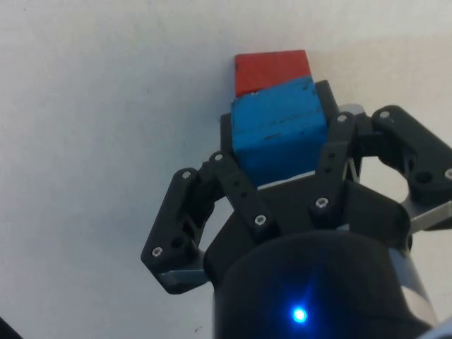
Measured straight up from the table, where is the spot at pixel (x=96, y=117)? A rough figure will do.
It's 0.00 m up.
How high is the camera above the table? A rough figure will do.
The camera is at 0.28 m.
